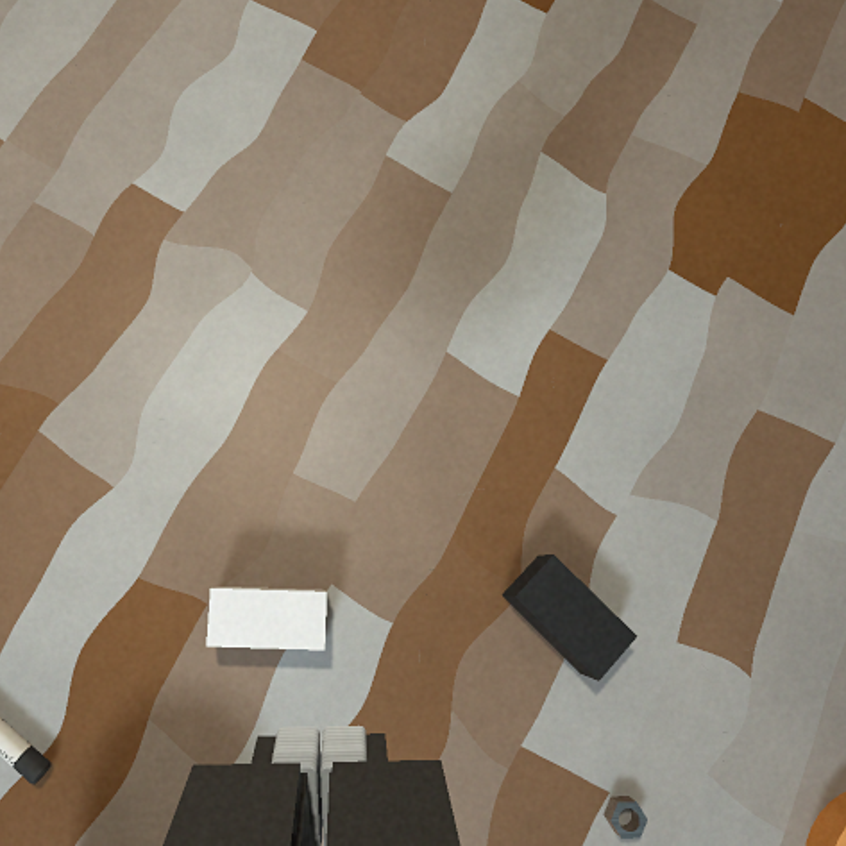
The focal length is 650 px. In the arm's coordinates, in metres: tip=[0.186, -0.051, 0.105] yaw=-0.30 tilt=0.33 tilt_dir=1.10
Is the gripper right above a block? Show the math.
Block: pixel (267, 617)
Where the gripper would land: (318, 665)
Error right in the picture ≈ -0.025 m
Error up in the picture ≈ 0.027 m
Picture right, in the arm's axes = (cos(yaw), sin(yaw)) = (cos(-0.30), sin(-0.30)) = (0.955, -0.296)
Picture up, in the arm's axes = (-sin(yaw), cos(yaw)) = (0.296, 0.955)
Move = error right × picture right + error up × picture up = -0.025 × (0.955, -0.296) + 0.027 × (0.296, 0.955) = (-0.016, 0.033) m
Goal = tip + move = (0.186, -0.051) + (-0.016, 0.033) = (0.170, -0.018) m
Distance to move = √((-0.016)² + 0.033²) = 0.037 m
Lined up (within 0.02 m)? 0.037 ≥ 0.02, so no
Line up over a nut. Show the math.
Nut: pixel (634, 823)
Where the gripper would land: (318, 665)
Error right in the picture ≈ 0.154 m
Error up in the picture ≈ -0.078 m
Picture right, in the arm's axes = (cos(yaw), sin(yaw)) = (cos(-0.30), sin(-0.30)) = (0.955, -0.296)
Picture up, in the arm's axes = (-sin(yaw), cos(yaw)) = (0.296, 0.955)
Move = error right × picture right + error up × picture up = 0.154 × (0.955, -0.296) + (-0.078) × (0.296, 0.955) = (0.124, -0.120) m
Goal = tip + move = (0.186, -0.051) + (0.124, -0.120) = (0.310, -0.171) m
Distance to move = √(0.124² + (-0.120)²) = 0.173 m
Lined up before the move (within 0.02 m)? 0.173 ≥ 0.02, so no
